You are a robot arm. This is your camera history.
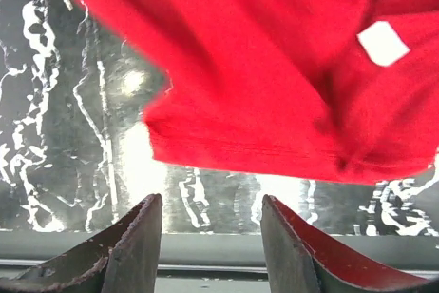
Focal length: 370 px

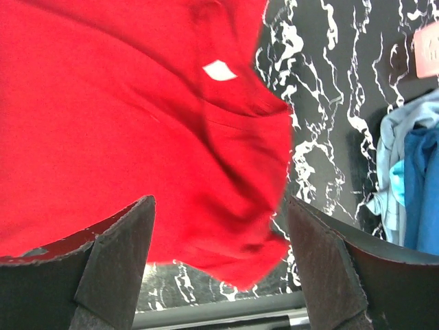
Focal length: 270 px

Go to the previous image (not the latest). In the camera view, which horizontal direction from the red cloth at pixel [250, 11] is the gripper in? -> Left.
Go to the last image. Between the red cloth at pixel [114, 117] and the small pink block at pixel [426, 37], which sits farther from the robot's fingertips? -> The small pink block.
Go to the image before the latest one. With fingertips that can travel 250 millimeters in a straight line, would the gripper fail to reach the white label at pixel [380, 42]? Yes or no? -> No.
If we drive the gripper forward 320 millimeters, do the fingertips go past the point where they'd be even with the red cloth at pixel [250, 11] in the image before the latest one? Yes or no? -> Yes.
